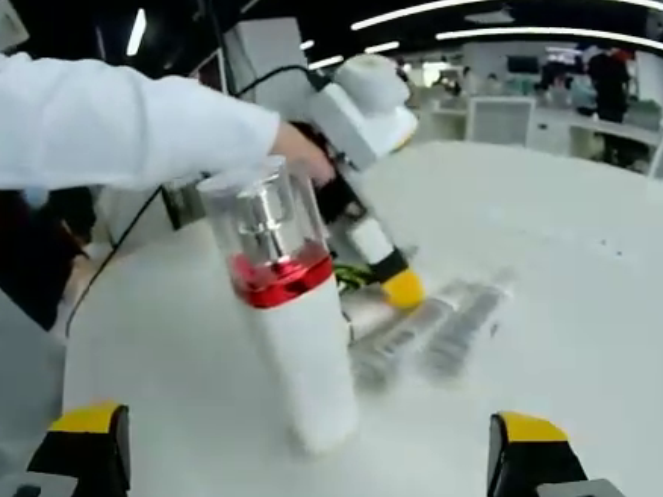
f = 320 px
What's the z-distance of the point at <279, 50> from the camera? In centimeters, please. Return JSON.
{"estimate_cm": 384.2}
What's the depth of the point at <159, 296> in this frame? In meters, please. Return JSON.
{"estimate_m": 0.384}
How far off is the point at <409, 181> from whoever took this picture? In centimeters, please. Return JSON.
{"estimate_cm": 65.5}
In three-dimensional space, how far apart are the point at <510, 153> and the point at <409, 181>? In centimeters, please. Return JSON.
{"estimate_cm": 38.7}
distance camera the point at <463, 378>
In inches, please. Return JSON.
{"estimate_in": 8.0}
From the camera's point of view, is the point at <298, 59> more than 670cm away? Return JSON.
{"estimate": false}
